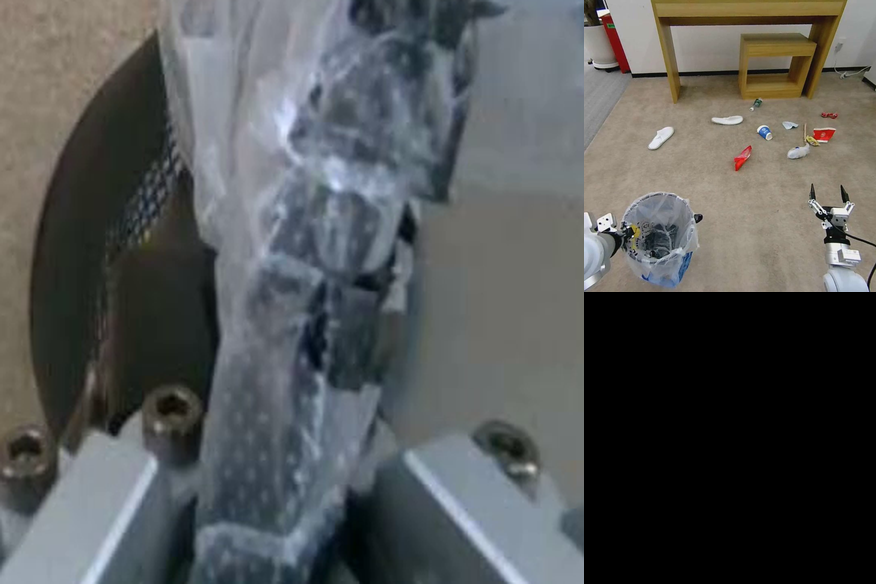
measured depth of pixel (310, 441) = 9 cm
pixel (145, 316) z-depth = 12 cm
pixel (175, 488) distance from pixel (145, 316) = 3 cm
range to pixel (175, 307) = 12 cm
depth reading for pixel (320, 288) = 9 cm
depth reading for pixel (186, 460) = 10 cm
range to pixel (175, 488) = 10 cm
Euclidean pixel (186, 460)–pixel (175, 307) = 3 cm
